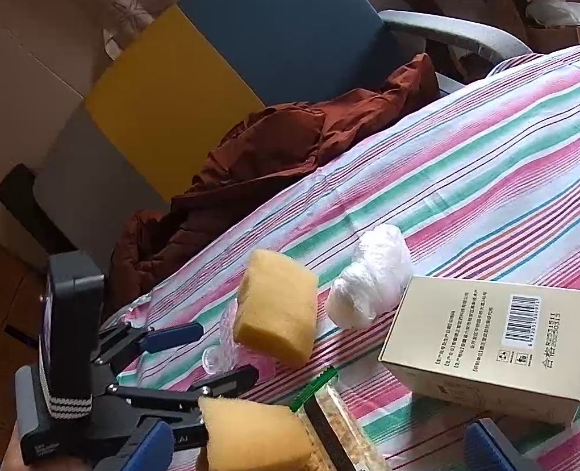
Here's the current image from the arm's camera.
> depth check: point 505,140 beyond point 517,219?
yes
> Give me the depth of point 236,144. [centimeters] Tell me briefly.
Looks like 52.7 centimetres.
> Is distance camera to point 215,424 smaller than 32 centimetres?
yes
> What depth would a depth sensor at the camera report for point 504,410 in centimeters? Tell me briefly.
Its depth is about 12.8 centimetres.
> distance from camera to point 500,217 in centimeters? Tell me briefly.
It's about 21.2 centimetres away.
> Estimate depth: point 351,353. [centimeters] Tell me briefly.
Point 351,353 sits about 21.9 centimetres away.
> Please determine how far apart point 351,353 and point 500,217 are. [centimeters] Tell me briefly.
The distance is about 14.2 centimetres.
